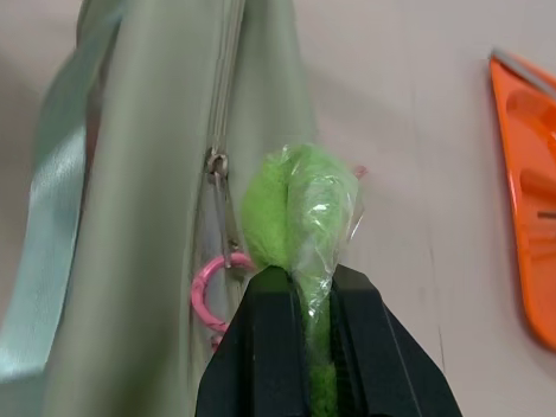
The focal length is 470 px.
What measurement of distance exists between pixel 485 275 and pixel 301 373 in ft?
1.136

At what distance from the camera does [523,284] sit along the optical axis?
0.372 metres

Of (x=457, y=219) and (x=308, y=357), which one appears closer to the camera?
(x=308, y=357)

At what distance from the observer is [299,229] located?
93 millimetres

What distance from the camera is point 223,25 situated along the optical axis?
159 millimetres

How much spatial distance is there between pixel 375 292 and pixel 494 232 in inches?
14.22

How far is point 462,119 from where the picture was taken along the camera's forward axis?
18.60 inches

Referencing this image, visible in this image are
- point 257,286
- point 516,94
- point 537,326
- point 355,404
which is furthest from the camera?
point 516,94

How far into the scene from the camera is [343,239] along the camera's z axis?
94 millimetres

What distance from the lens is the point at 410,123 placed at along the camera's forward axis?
432 millimetres

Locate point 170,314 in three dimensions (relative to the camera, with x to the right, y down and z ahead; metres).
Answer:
(-0.027, 0.027, 0.115)

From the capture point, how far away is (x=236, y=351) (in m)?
0.071

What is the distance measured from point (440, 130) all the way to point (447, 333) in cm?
20.1

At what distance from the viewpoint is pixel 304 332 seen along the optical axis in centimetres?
7.8

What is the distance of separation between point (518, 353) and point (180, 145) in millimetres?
319

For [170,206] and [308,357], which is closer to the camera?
[308,357]

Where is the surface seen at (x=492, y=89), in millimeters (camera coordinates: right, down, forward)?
(233, -130, 523)

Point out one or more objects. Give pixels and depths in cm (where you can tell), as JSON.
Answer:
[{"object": "plush keychain", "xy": [301, 212], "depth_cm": 9.4}, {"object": "pink ring", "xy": [210, 293]}]
